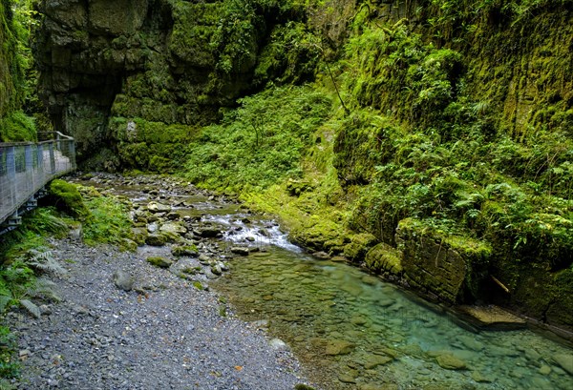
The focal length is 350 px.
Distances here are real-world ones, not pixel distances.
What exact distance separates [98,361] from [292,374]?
3014 mm

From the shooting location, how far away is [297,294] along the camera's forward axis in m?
9.07

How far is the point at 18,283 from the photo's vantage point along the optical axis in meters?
5.68

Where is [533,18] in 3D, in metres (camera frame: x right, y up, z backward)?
(7.23, 5.18, -10.19)

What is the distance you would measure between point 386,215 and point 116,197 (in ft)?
41.1

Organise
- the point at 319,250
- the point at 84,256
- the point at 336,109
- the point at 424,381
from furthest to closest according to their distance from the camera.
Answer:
the point at 336,109 > the point at 319,250 > the point at 84,256 > the point at 424,381

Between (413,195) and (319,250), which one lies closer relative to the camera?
(413,195)

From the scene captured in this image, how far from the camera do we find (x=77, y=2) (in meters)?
25.2

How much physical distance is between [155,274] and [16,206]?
3198 millimetres

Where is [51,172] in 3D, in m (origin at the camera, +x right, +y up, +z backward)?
(-7.02, 0.68, -10.38)

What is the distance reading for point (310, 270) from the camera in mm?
10664

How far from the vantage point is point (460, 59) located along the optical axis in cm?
1202

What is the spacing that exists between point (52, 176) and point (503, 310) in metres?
12.7

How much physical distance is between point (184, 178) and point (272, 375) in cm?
2078

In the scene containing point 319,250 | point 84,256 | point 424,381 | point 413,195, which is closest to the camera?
point 424,381

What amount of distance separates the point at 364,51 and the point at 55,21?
2252 cm

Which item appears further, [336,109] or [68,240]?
[336,109]

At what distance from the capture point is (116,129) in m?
27.4

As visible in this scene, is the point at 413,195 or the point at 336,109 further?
the point at 336,109

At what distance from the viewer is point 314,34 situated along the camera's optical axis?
2594cm

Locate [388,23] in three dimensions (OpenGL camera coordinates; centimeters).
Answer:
(460, 778, -1573)

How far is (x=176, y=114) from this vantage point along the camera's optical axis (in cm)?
2902

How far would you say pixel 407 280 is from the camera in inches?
371
